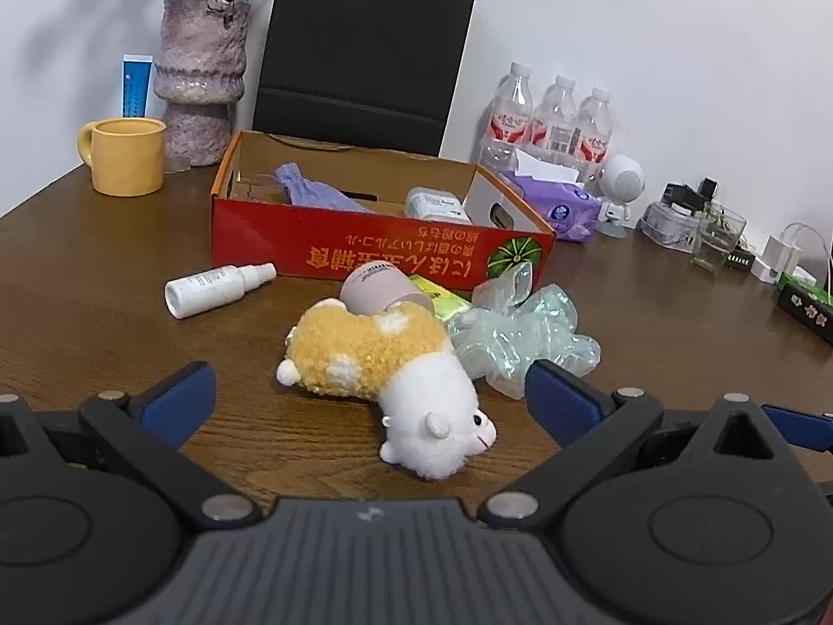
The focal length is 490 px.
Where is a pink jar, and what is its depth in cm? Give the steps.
Position in the image: (376, 293)
Edge pixels: (341, 288), (417, 287)
Size in pixels = √((417 - 341)² + (288 - 287)²) = 76 px
Physical size ≈ 5.9 cm
Depth = focal length · physical size / size in pixels = 490 · 5.9 / 76 = 38.0 cm
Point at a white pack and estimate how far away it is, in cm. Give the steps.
Position in the image: (435, 205)
Edge pixels: (405, 201), (464, 209)
Size in pixels = √((464 - 405)² + (209 - 201)²) = 60 px
Physical size ≈ 7.1 cm
Depth = focal length · physical size / size in pixels = 490 · 7.1 / 60 = 58.0 cm
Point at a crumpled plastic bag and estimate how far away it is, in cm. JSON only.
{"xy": [526, 335], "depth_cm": 32.9}
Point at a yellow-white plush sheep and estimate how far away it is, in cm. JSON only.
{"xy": [389, 374], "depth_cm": 28.5}
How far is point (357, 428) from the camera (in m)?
0.288
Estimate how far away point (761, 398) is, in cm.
37.5
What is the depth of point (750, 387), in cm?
39.2
